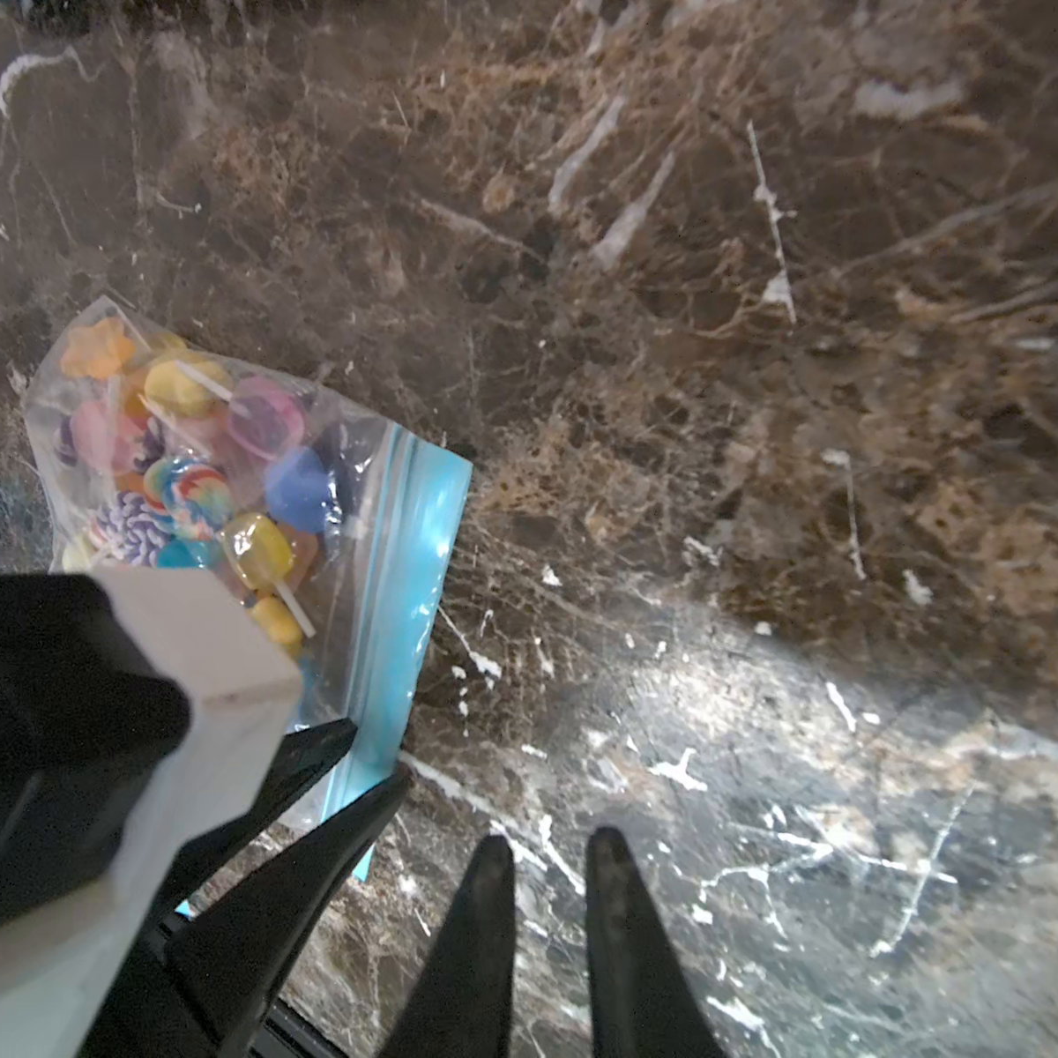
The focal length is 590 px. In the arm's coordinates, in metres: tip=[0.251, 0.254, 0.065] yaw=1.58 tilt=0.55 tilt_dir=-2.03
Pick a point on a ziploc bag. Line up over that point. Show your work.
Ziploc bag: pixel (202, 460)
Going straight down, the gripper lands at: (662, 704)
Gap right in the image ≈ -0.141 m
Gap up in the image ≈ 0.048 m
Image right, in the arm's axes = (cos(yaw), sin(yaw)) = (cos(1.58), sin(1.58)) = (-0.009, 1.000)
Image up, in the arm's axes = (-sin(yaw), cos(yaw)) = (-1.000, -0.009)
Move = gap right · image right + gap up · image up = -0.141 · (-0.009, 1.000) + 0.048 · (-1.000, -0.009) = (-0.047, -0.141) m
Target = tip + move = (0.251, 0.254) + (-0.047, -0.141) = (0.204, 0.113) m
Length of the move = √((-0.047)² + (-0.141)²) = 0.149 m
Lined up already (within 0.02 m)? 0.149 ≥ 0.02, so no
